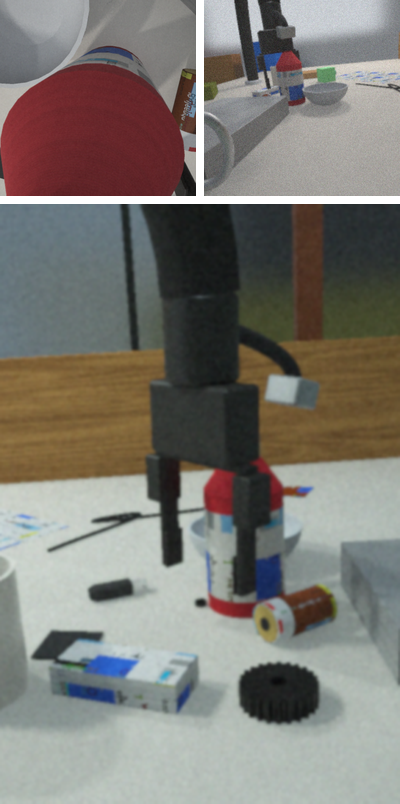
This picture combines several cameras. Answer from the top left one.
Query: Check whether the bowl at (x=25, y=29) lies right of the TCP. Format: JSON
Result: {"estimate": false}
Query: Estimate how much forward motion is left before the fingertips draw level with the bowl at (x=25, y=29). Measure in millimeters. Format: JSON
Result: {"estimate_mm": 38}
